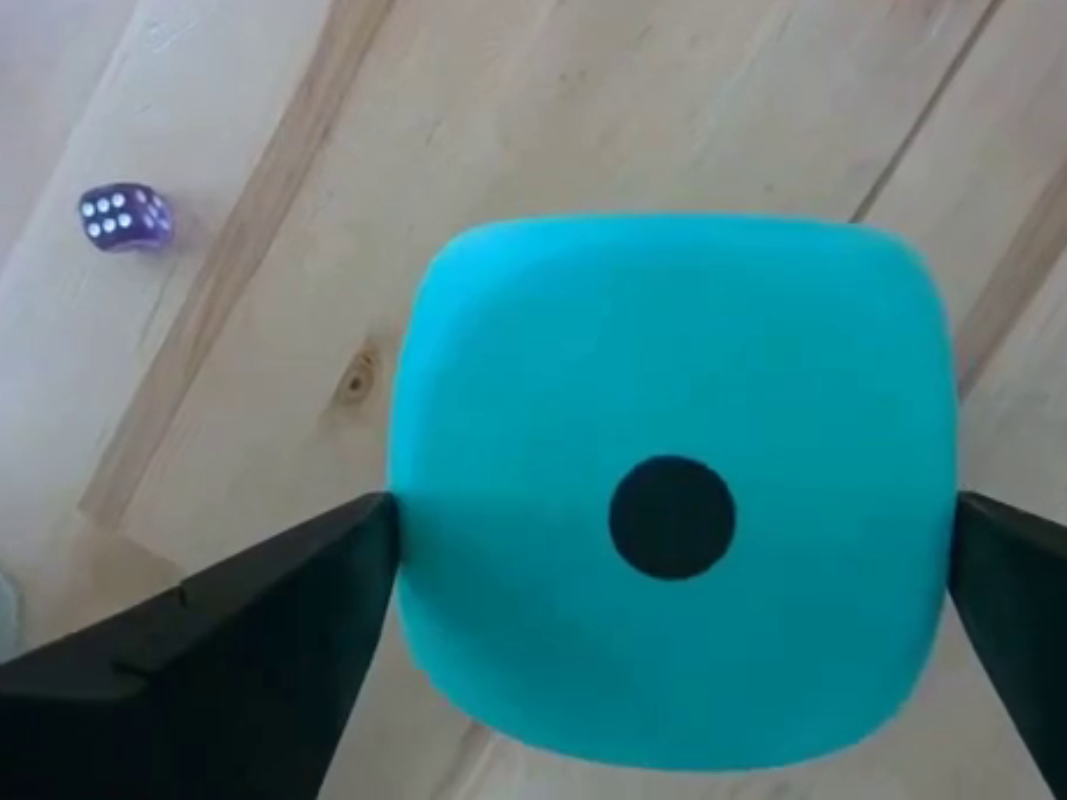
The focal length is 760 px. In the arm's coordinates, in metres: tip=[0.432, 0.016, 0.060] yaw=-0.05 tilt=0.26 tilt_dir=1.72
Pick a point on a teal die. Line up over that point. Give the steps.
Teal die: at (672, 415)
Spot straight below the gripper: (673, 519)
Error right in the image ≈ -0.001 m
Error up in the image ≈ 0.016 m
Image right, in the arm's axes = (cos(yaw), sin(yaw)) = (cos(-0.05), sin(-0.05)) = (0.999, -0.050)
Image up, in the arm's axes = (-sin(yaw), cos(yaw)) = (0.050, 0.999)
Move = error right × image right + error up × image up = -0.001 × (0.999, -0.050) + 0.016 × (0.050, 0.999) = (0.000, 0.016) m
Target = tip + move = (0.432, 0.016) + (0.000, 0.016) = (0.432, 0.032) m
Distance to move = √(0.000² + 0.016²) = 0.016 m
Lined up before moving (within 0.02 m)? 0.016 < 0.02, so yes
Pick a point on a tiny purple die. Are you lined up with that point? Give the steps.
Tiny purple die: at (124, 210)
Spot straight below the gripper: (673, 519)
Error right in the image ≈ -0.124 m
Error up in the image ≈ 0.054 m
Image right, in the arm's axes = (cos(yaw), sin(yaw)) = (cos(-0.05), sin(-0.05)) = (0.999, -0.050)
Image up, in the arm's axes = (-sin(yaw), cos(yaw)) = (0.050, 0.999)
Move = error right × image right + error up × image up = -0.124 × (0.999, -0.050) + 0.054 × (0.050, 0.999) = (-0.121, 0.060) m
Target = tip + move = (0.432, 0.016) + (-0.121, 0.060) = (0.311, 0.076) m
Distance to move = √((-0.121)² + 0.060²) = 0.135 m
Lined up (within 0.02 m)? 0.135 ≥ 0.02, so no
